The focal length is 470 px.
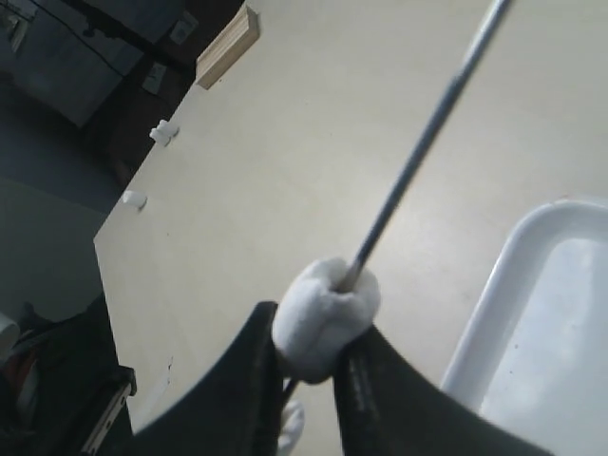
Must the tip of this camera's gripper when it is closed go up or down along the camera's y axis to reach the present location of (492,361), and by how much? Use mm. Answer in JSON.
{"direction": "down", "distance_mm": 42}

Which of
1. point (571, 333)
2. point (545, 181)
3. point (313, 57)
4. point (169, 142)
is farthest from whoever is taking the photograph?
point (169, 142)

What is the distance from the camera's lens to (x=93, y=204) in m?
1.39

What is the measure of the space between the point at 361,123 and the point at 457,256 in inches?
6.07

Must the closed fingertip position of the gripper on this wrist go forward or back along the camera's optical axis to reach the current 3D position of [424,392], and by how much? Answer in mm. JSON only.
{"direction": "back", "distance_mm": 45}

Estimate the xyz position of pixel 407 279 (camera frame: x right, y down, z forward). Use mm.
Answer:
(65, 44, 292)

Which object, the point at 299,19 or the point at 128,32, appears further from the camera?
the point at 128,32

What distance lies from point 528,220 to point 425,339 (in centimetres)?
8.6

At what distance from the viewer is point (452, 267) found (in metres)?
0.27

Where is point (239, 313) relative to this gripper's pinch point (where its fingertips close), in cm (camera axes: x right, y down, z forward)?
(-5.5, 5.5, 27.6)

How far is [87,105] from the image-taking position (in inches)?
60.77

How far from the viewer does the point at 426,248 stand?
0.29 meters

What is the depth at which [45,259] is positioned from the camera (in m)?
1.34

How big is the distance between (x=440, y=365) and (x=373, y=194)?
0.13m

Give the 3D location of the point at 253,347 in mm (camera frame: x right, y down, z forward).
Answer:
(-10, 27, 92)

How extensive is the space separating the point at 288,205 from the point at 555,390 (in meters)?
0.25

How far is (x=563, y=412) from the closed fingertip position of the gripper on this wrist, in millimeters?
151

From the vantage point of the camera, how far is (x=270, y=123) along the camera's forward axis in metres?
0.49

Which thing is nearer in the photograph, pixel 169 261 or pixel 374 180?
pixel 374 180

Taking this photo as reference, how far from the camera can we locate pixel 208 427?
0.217 feet

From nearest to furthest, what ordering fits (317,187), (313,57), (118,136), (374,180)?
(374,180), (317,187), (313,57), (118,136)

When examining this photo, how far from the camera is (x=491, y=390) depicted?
22.9 centimetres

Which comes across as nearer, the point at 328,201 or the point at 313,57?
the point at 328,201

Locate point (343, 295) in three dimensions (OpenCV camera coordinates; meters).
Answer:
(0.008, 0.017, 0.093)

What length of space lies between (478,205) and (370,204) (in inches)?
3.23

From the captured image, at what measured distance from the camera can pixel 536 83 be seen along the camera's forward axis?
28.6cm

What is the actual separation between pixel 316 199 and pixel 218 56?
31.4 cm
